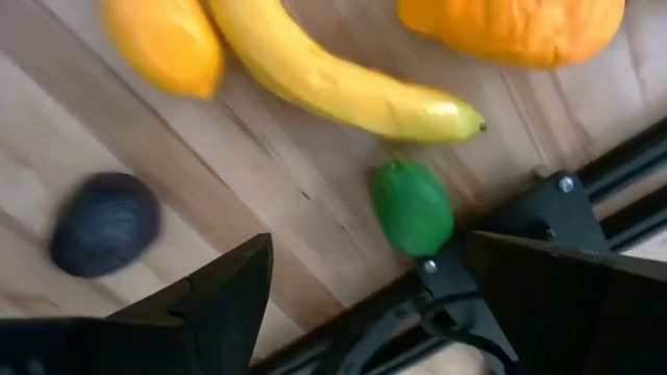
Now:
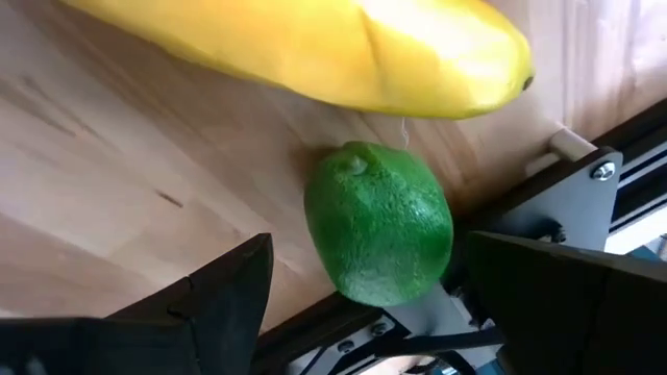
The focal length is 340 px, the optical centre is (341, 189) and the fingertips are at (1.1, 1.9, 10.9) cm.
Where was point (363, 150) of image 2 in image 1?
[396, 160]
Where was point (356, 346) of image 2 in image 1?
[409, 315]
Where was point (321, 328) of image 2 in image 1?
[380, 302]
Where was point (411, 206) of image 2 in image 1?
[419, 184]
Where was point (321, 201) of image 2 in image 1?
[378, 197]
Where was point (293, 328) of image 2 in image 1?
[363, 302]
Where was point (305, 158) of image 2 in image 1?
[371, 173]
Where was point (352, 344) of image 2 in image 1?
[405, 313]
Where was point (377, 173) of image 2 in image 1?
[402, 170]
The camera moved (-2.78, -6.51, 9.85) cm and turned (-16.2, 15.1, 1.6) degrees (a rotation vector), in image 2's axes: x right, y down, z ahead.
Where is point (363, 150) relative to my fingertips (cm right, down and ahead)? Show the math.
Same point in image 1: (396, 160)
Lens distortion: small
With the camera's turn undone = (396, 160) rotated by (16.2, -15.1, -1.6) degrees = (304, 58)
Parallax in y = 58 - 150 = -92 px
Pixels from centre = 58 - 189 = -131 px
Depth = (focal length * move down - pixels from centre * move ahead) / parallax = (340 * (-6.51) - (-131) * 9.85) / (-92) = (-2213.4 - (-1290.35)) / (-92) = -923.05 / (-92) = 10.0 cm
Right of the camera = (x - centre x) * depth / focal length = (363 - 341) * 10.0 / 340 = 0.6 cm
Down from the camera = (y - centre y) * depth / focal length = (150 - 189) * 10.0 / 340 = -1.1 cm
Offset = (right, down, depth) - fingertips = (0.6, -1.1, 10.0) - (1.1, 1.9, 10.9) = (-0.5, -3.0, -0.9) cm
Between the fingers? no
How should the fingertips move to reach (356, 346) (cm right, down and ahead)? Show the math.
Same point in image 1: (409, 315)
Lens distortion: small
With the camera's turn undone = (409, 315) rotated by (16.2, -15.1, -1.6) degrees = (319, 211)
Parallax in y = 211 - 346 = -135 px
Pixels from centre = 211 - 189 = 22 px
Depth = (focal length * move down - pixels from centre * move ahead) / parallax = (340 * (-6.51) - 22 * 9.85) / (-135) = (-2213.4 - 216.7) / (-135) = -2430.1 / (-135) = 18.0 cm
Right of the camera = (x - centre x) * depth / focal length = (356 - 341) * 18.0 / 340 = 0.8 cm
Down from the camera = (y - centre y) * depth / focal length = (346 - 189) * 18.0 / 340 = 8.3 cm
Offset = (right, down, depth) - fingertips = (0.8, 8.3, 18.0) - (1.1, 1.9, 10.9) = (-0.3, 6.4, 7.1) cm
Between the fingers? no
